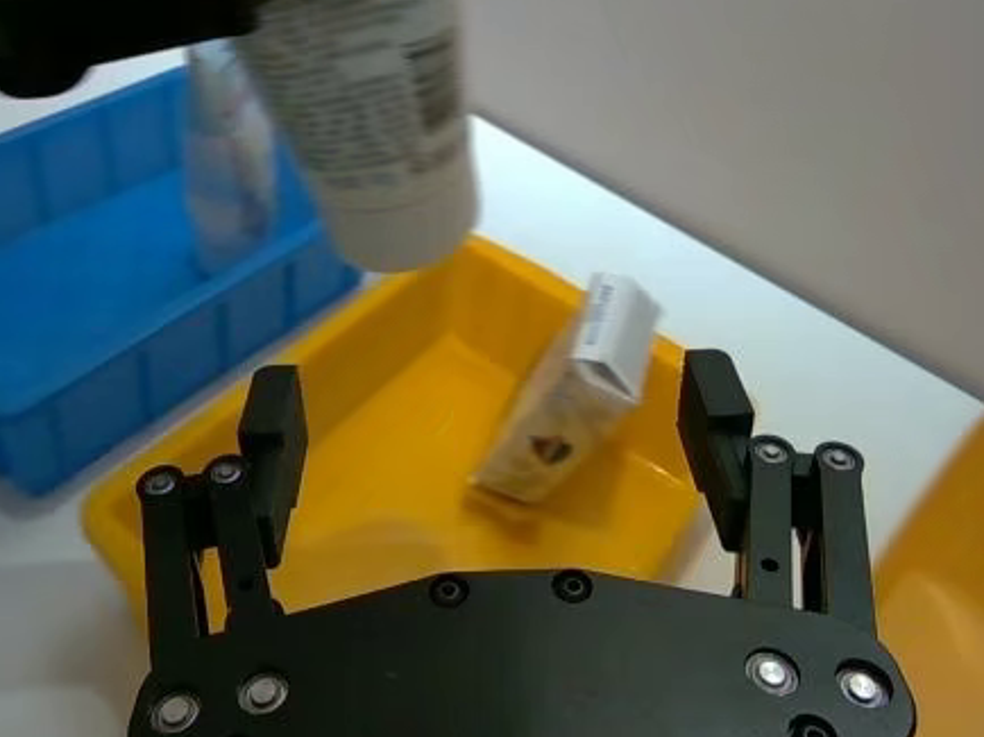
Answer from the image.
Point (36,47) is 28.1 centimetres above the table.
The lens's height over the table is 37.3 centimetres.
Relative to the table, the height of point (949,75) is 16.8 centimetres.
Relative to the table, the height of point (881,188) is 8.9 centimetres.
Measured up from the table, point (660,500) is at 0.0 centimetres.
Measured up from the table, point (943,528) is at 3.9 centimetres.
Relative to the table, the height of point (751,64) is 12.4 centimetres.
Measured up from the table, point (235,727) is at 27.5 centimetres.
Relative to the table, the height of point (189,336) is 4.6 centimetres.
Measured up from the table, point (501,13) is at 7.7 centimetres.
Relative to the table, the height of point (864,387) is 0.0 centimetres.
